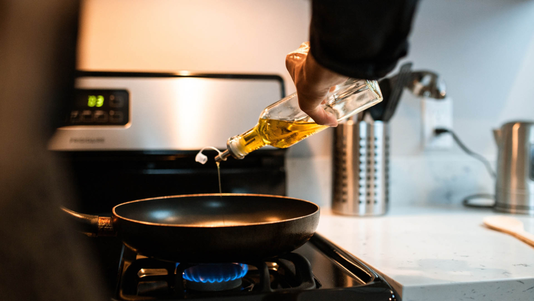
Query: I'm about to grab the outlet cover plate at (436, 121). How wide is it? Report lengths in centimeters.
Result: 6.9 centimeters.
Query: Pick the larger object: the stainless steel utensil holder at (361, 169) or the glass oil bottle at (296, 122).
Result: The glass oil bottle.
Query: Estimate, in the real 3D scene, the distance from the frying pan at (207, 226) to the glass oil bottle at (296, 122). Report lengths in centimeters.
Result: 19.9 centimeters.
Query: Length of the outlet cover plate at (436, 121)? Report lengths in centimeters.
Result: 12.0 centimeters.
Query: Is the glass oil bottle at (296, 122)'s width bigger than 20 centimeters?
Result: No.
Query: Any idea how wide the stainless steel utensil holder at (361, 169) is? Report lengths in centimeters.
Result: 10.9 centimeters.
